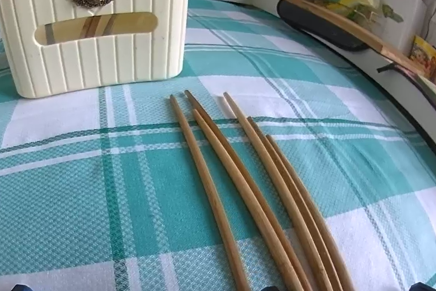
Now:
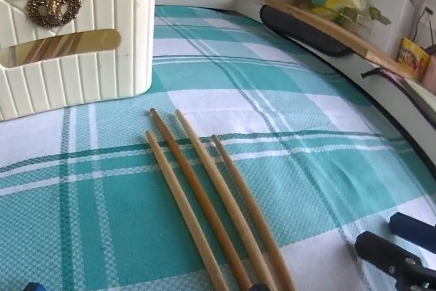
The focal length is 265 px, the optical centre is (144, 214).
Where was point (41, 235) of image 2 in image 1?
[86, 204]
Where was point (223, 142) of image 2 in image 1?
[257, 124]
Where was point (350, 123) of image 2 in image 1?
[368, 114]
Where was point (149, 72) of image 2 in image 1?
[181, 56]
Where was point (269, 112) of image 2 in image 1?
[294, 100]
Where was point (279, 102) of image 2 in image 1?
[302, 91]
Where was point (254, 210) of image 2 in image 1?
[290, 185]
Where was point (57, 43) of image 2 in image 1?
[94, 23]
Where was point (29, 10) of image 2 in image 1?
out of view
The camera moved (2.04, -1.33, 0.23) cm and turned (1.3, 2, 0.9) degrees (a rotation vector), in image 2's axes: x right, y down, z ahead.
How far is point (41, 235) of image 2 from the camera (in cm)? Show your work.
Same point in image 1: (86, 204)
Lens distortion: too large to triangulate
Depth ≈ 13.7 cm
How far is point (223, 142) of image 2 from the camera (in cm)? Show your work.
Same point in image 1: (257, 124)
Lens distortion: too large to triangulate
Depth ≈ 18.6 cm
